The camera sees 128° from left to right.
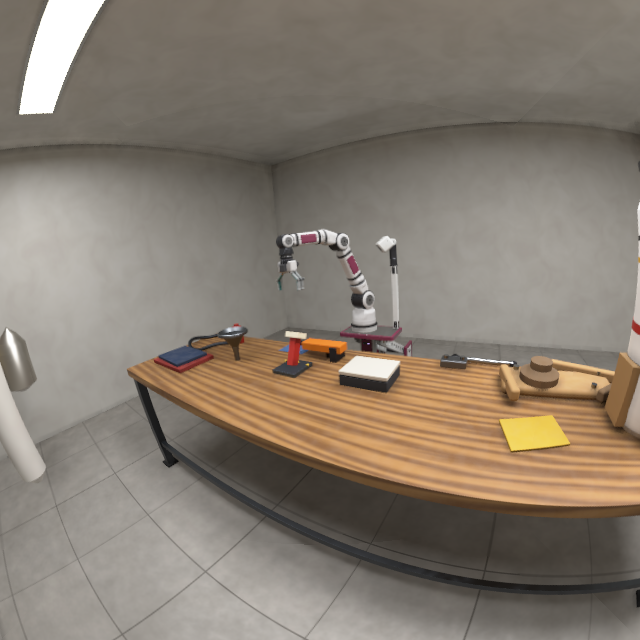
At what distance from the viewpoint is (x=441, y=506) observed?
1269 millimetres

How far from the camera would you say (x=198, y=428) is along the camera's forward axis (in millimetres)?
2256

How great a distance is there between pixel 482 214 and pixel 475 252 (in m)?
0.513

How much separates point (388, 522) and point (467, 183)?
372.1 cm

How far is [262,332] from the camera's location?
4.727 meters

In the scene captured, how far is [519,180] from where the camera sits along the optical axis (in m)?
2.682

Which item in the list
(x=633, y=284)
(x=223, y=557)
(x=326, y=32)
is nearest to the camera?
(x=223, y=557)

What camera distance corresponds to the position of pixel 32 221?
65.31 inches

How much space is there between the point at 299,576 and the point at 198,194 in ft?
13.528

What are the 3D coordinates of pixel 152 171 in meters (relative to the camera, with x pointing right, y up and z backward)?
(-2.060, 1.826, -2.769)

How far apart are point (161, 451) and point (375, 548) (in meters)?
1.606

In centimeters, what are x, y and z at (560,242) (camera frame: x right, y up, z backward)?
(301.5, 97.2, -260.2)

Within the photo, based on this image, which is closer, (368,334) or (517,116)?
(368,334)

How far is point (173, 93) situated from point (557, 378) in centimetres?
326.1

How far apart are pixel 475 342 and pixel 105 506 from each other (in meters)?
4.392

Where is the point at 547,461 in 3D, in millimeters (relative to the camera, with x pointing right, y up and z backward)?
(648, -403, -562)

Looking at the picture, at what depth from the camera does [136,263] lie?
2.795m

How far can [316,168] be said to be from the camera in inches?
162.77

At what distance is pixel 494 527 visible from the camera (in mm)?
1022

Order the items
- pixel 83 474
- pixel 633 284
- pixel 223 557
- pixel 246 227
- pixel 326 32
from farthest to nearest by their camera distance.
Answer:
pixel 246 227, pixel 633 284, pixel 83 474, pixel 326 32, pixel 223 557

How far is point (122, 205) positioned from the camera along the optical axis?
8.302ft

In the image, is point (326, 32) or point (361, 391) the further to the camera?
point (326, 32)
